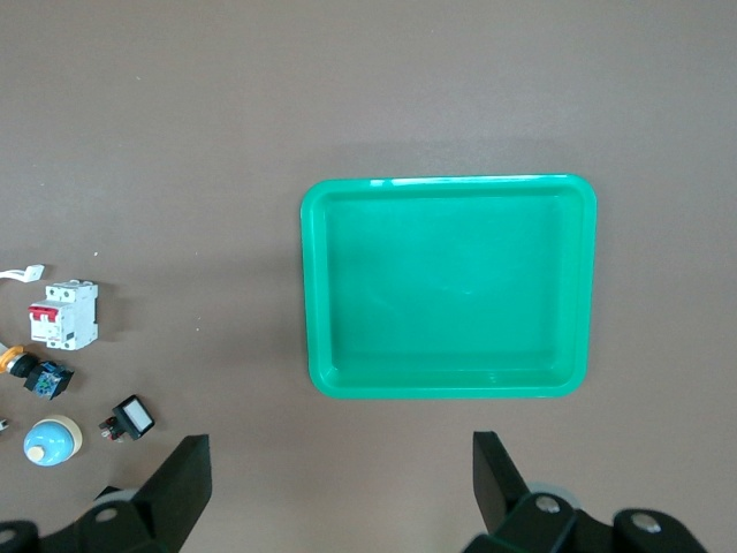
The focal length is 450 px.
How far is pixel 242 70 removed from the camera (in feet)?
1.667

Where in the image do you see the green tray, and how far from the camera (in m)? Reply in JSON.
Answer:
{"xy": [312, 289], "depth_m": 0.528}

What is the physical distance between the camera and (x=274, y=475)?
23.59 inches

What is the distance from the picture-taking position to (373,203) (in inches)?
20.79

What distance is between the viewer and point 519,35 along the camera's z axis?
19.12 inches

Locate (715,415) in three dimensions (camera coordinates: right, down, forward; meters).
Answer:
(0.430, 0.171, 0.551)

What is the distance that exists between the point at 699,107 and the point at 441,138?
0.936 ft

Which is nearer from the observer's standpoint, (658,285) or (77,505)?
(658,285)

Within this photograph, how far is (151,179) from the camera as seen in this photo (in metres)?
0.536

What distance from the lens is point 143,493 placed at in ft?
0.376

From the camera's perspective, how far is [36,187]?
1.791 feet

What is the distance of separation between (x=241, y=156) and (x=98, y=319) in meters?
0.286

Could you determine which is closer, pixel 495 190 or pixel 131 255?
pixel 495 190

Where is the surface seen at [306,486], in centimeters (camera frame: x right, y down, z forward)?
(-8.7, 28.2, 60.0)

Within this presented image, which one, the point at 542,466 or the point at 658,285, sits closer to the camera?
the point at 658,285

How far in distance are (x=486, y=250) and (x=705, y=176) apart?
10.15 inches

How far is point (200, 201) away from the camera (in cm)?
53.8

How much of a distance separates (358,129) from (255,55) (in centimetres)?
14.4
